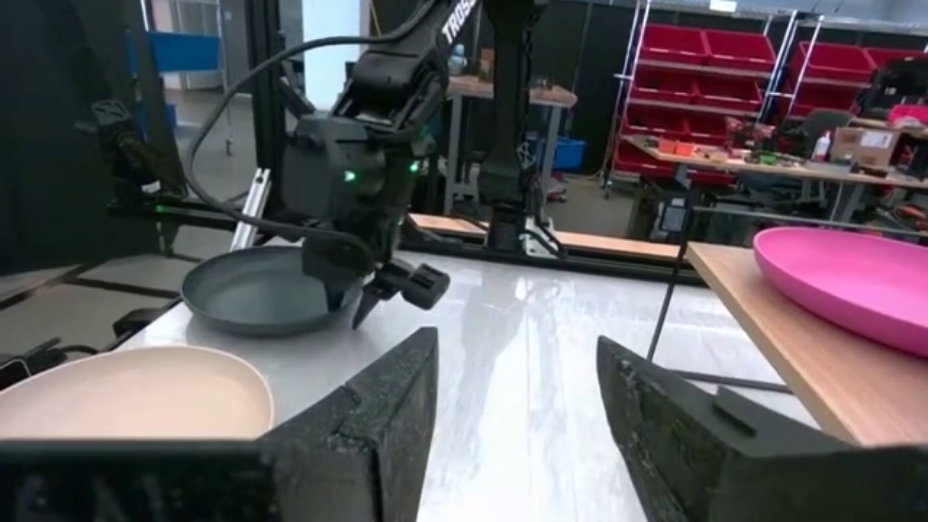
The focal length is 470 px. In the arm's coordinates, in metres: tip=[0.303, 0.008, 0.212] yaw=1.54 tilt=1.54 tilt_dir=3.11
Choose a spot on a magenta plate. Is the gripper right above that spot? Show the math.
Magenta plate: at (851, 276)
Spot straight below the gripper: below the image
Gap right in the image ≈ 0.316 m
Gap up in the image ≈ 0.261 m
Image right, in the arm's axes = (cos(yaw), sin(yaw)) = (cos(1.54), sin(1.54)) = (0.031, 1.000)
Image up, in the arm's axes = (-sin(yaw), cos(yaw)) = (-1.000, 0.031)
Move = gap right * image right + gap up * image up = 0.316 * (0.031, 1.000) + 0.261 * (-1.000, 0.031) = (-0.251, 0.324) m
Target = tip + move = (0.303, 0.008) + (-0.251, 0.324) = (0.052, 0.332) m
Length of the move = sqrt((-0.251)^2 + 0.324^2) = 0.410 m
Lined up (within 0.02 m)? 0.410 >= 0.02, so no
